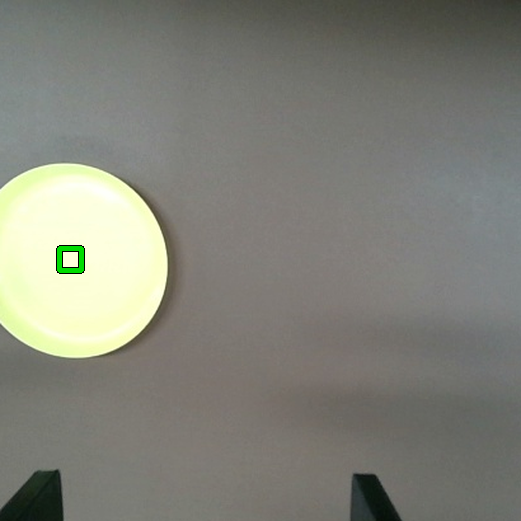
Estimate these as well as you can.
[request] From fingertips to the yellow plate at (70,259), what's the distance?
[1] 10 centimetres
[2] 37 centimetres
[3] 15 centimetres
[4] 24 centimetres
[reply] 2
